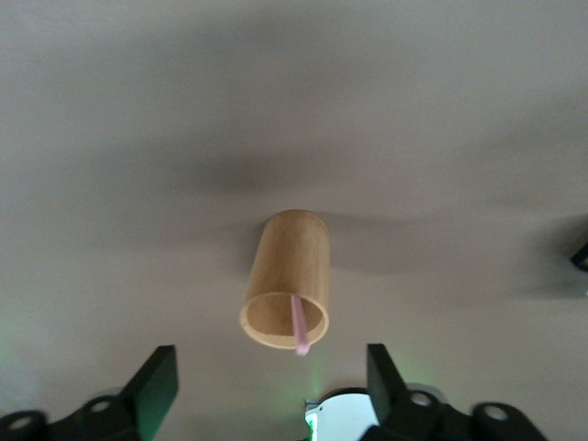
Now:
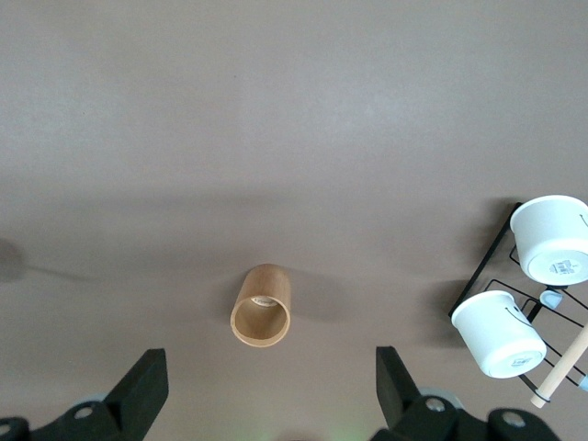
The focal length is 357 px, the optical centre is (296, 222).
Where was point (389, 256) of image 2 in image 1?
[482, 187]
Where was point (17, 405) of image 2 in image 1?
[61, 359]
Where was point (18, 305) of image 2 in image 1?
[11, 277]
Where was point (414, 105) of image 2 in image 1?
out of view
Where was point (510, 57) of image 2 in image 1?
out of view
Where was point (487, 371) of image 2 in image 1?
out of view
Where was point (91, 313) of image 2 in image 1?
[90, 281]
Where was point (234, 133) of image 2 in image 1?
[197, 6]
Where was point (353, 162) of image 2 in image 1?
[423, 29]
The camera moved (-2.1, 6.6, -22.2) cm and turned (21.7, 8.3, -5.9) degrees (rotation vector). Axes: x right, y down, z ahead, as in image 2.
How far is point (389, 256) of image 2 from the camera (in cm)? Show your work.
Same point in image 1: (482, 187)
Lens distortion: small
Without the rotation = (482, 187) rotated by (-21.7, -8.3, 5.9) degrees = (422, 340)
Shift in y = 340 - 256 = 84 px
Pixels from centre = 340 - 222 = 118 px
Depth = (focal length * move down - pixels from centre * move ahead) / shift = (357 * 6.6 - 118 * (-22.2)) / 84 = (2356.2 - (-2619.6)) / 84 = 4975.8 / 84 = 59.2 cm
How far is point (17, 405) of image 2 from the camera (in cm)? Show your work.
Same point in image 1: (61, 359)
Lens distortion: small
Without the rotation = (61, 359) rotated by (-21.7, -8.3, 5.9) degrees = (-133, 546)
Shift in x = -133 - 17 = -150 px
Pixels from centre = -133 - 296 = -429 px
Depth = (focal length * move right - pixels from centre * move ahead) / shift = (357 * (-2.1) - (-429) * (-22.2)) / (-150) = (-749.7 - 9523.8) / (-150) = -10273.5 / (-150) = 68.5 cm
